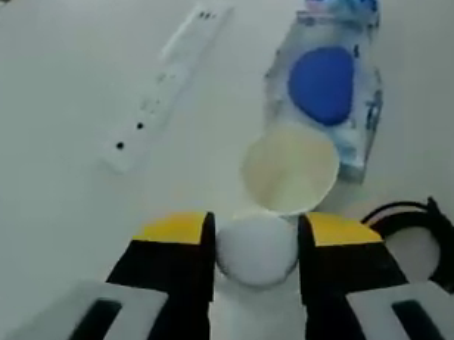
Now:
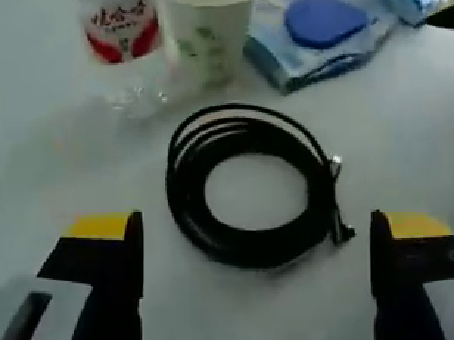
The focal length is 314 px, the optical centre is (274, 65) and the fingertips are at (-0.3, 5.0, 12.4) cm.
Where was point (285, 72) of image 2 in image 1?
[356, 168]
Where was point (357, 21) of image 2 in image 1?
[347, 64]
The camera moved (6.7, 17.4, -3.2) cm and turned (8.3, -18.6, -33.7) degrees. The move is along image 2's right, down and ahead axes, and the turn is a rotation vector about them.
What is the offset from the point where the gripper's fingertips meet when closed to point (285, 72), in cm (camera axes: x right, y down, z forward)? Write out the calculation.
In image 1: (356, 168)
Lens distortion: small
Without the rotation = (356, 168) rotated by (-8.3, 18.6, 33.7) degrees = (378, 302)
Disparity in y = 302 - 72 = 230 px
Pixels from centre = 302 - 65 = 237 px
Depth = (focal length * move down - pixels from centre * move ahead) / disparity = (314 * 17.4 - 237 * (-3.2)) / 230 = (5463.6 - (-758.4)) / 230 = 6222 / 230 = 27.1 cm
Right of the camera = (x - centre x) * depth / focal length = (285 - 274) * 27.1 / 314 = 0.9 cm
Down from the camera = (y - centre y) * depth / focal length = (72 - 65) * 27.1 / 314 = 0.6 cm
From the fingertips = (right, down, depth) - fingertips = (0.9, 0.6, 27.1) - (-0.3, 5.0, 12.4) = (1.2, -4.4, 14.7) cm
Would the fingertips close on that exact spot? no
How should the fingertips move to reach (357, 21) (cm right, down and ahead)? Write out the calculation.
In image 1: (347, 64)
Lens distortion: small
Without the rotation = (347, 64) rotated by (-8.3, 18.6, 33.7) degrees = (436, 191)
Disparity in y = 191 - 21 = 170 px
Pixels from centre = 191 - 65 = 126 px
Depth = (focal length * move down - pixels from centre * move ahead) / disparity = (314 * 17.4 - 126 * (-3.2)) / 170 = (5463.6 - (-403.2)) / 170 = 5866.8 / 170 = 34.5 cm
Right of the camera ~ 9.5 cm
Down from the camera ~ -5.1 cm
From the fingertips = (right, down, depth) - fingertips = (9.5, -5.1, 34.5) - (-0.3, 5.0, 12.4) = (9.8, -10.1, 22.1) cm
Would the fingertips close on that exact spot? no
